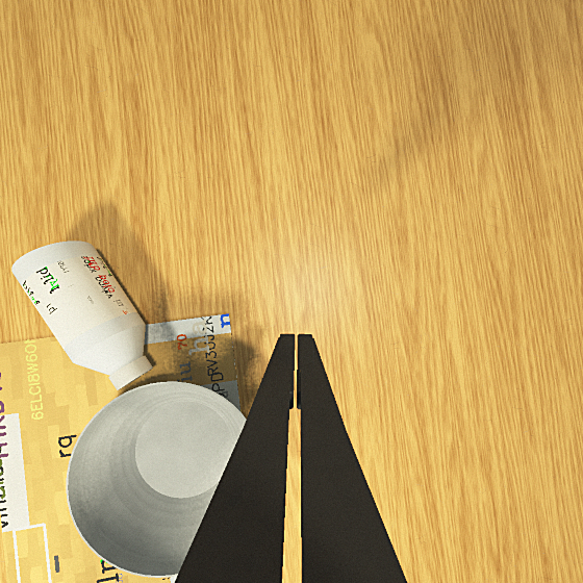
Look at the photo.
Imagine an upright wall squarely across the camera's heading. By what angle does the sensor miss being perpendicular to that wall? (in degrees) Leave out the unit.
5
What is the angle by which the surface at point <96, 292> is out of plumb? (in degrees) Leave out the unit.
40
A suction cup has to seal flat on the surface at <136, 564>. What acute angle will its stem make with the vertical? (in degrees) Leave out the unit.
67
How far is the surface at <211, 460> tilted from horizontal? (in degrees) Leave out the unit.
0
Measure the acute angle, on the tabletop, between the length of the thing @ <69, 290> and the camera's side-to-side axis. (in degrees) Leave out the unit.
57
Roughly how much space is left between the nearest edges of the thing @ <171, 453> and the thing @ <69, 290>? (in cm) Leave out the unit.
0.5
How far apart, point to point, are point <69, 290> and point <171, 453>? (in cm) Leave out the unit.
17.1
